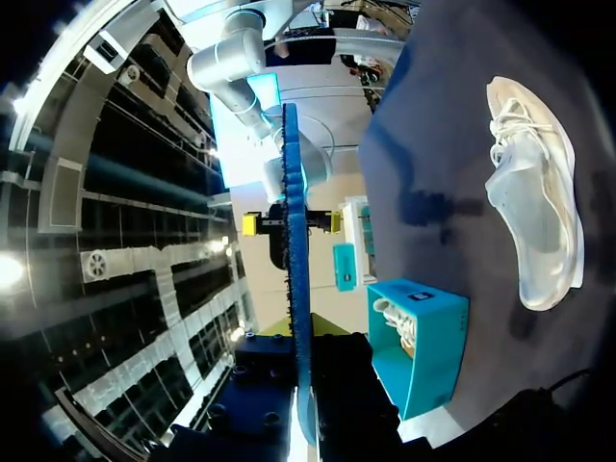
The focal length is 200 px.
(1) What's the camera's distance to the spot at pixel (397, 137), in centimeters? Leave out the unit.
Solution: 54.3
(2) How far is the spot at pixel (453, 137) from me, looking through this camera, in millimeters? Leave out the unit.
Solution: 296
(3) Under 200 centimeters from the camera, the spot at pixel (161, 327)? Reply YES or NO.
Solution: NO
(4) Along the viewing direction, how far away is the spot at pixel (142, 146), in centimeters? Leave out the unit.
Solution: 327.6
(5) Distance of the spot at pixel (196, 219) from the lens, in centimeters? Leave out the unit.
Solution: 569.3
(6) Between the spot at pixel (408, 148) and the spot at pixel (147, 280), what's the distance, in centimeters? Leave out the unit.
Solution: 509.6
